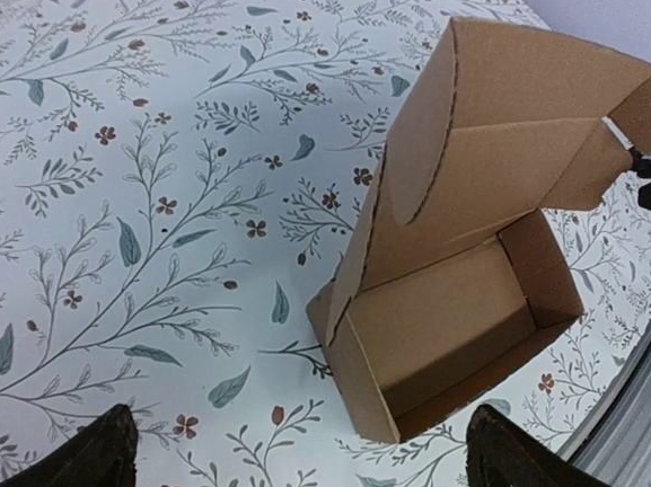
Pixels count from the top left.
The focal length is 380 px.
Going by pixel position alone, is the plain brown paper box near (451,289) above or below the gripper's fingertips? The plain brown paper box near (451,289) appears above the gripper's fingertips in the picture.
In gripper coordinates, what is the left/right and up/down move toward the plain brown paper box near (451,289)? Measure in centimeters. You'd move 10.9 cm right and 6.0 cm down.
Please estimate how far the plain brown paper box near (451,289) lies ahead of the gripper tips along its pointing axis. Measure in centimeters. Roughly 16.3 cm.
